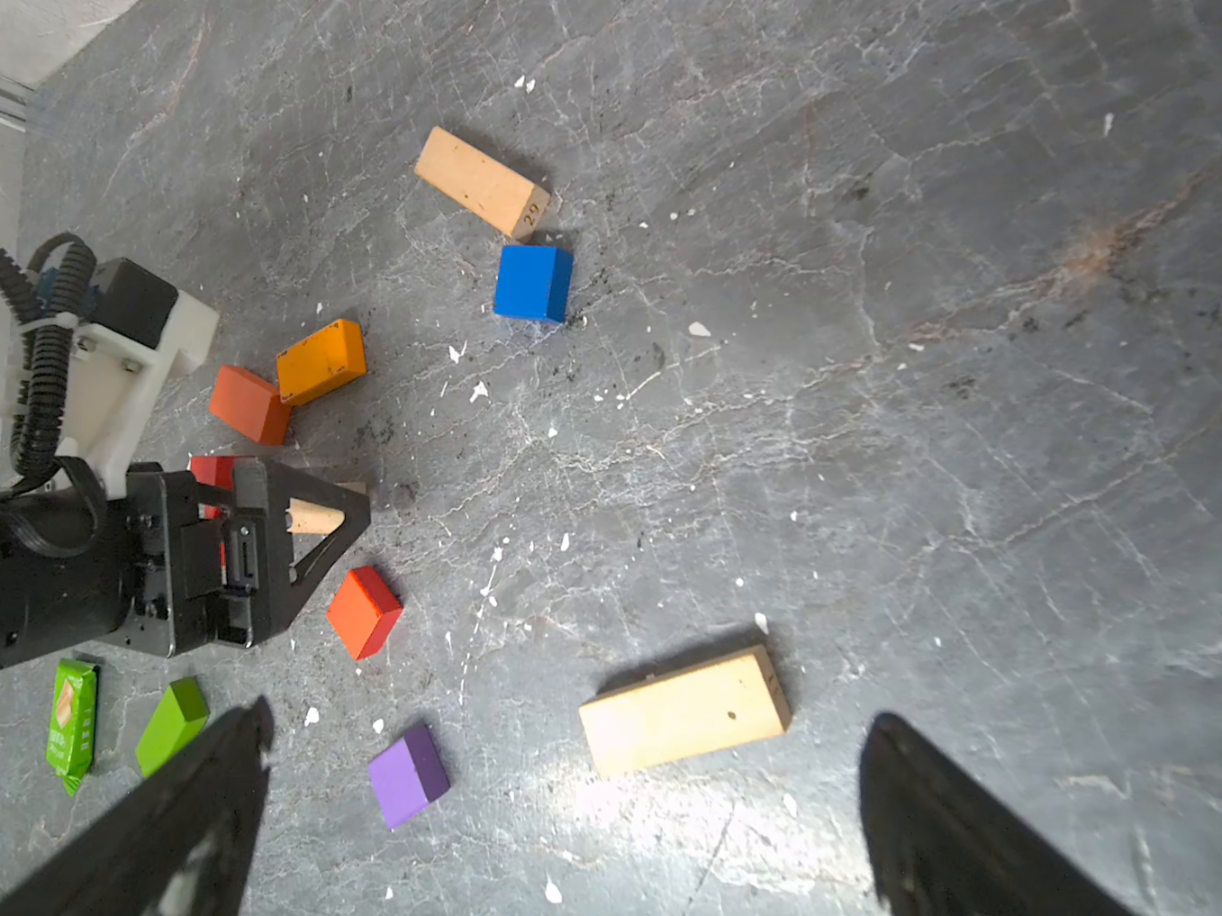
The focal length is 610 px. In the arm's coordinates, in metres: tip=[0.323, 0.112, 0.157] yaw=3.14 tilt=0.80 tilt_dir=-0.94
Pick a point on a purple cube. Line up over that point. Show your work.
Purple cube: at (411, 780)
Spot straight below the gripper: (766, 597)
Offset right in the picture: about -0.158 m
Offset up in the picture: about -0.085 m
Picture right, in the arm's axes = (cos(yaw), sin(yaw)) = (cos(3.14), sin(3.14)) = (-1.000, 0.002)
Picture up, in the arm's axes = (-sin(yaw), cos(yaw)) = (-0.002, -1.000)
Move = offset right * picture right + offset up * picture up = -0.158 * (-1.000, 0.002) + (-0.085) * (-0.002, -1.000) = (0.158, 0.085) m
New position = tip + move = (0.323, 0.112) + (0.158, 0.085) = (0.481, 0.197) m
Distance to move = sqrt(0.158^2 + 0.085^2) = 0.179 m
Lined up to begin with (within 0.02 m)? 0.179 >= 0.02, so no
